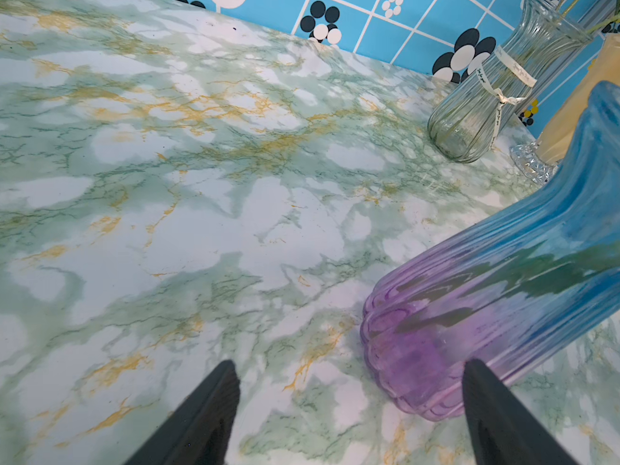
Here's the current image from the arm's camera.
What's the 3D distance the ribbed vase at (563,264) to the spot at (289,384)? Report lengths in cm.
=> 18.1 centimetres
What's the 3D distance the spot at (369,173) to the spot at (140,31)? Report lengths in cm.
=> 30.2 centimetres
What's the 3D distance the spot at (458,29) to the spot at (294,418)? Report lengths in cm.
=> 65.6 centimetres
What's the 3D distance the spot at (41,333) to the spot at (406,88)? Report lengths in cm.
=> 56.4 centimetres
